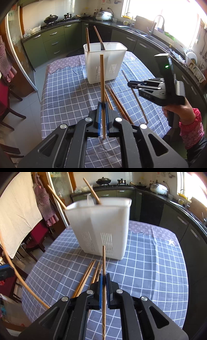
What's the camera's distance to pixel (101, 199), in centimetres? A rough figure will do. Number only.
15

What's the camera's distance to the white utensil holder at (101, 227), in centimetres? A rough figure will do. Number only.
15

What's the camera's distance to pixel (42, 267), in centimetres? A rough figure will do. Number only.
26

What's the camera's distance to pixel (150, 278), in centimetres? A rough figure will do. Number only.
18

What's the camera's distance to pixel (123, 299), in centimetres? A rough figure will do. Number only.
7

